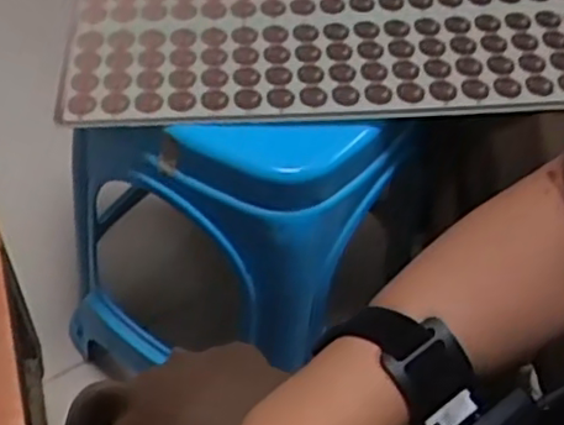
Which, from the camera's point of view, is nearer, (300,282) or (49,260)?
(300,282)

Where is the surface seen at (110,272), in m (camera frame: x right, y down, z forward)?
(-0.252, 0.088, 1.129)

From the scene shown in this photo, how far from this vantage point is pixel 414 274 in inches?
15.37

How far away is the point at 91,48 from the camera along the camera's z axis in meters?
0.671

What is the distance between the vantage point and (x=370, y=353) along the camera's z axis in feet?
1.171

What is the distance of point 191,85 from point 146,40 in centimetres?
7.6

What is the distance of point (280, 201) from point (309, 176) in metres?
0.031

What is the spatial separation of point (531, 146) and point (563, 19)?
0.128 metres

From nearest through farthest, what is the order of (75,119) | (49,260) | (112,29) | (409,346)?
(409,346) < (75,119) < (112,29) < (49,260)

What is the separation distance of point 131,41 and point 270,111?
150 mm

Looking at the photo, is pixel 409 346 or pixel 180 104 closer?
pixel 409 346

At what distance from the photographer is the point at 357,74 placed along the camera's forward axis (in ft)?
2.160

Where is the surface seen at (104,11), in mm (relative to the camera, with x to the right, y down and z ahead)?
(-164, -185, 701)

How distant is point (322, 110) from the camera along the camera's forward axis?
0.637 m

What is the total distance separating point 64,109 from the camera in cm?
62.5

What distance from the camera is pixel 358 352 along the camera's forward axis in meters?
0.361

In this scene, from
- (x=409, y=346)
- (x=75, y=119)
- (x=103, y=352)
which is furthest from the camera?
(x=103, y=352)

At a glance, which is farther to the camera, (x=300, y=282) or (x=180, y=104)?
(x=300, y=282)

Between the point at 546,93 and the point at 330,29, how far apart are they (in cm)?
19.7

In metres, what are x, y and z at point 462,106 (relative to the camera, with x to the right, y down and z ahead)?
(0.151, -0.088, 0.639)

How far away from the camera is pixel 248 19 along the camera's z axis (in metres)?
0.695

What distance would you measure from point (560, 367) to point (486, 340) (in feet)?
0.268

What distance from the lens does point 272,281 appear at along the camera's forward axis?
67.2cm
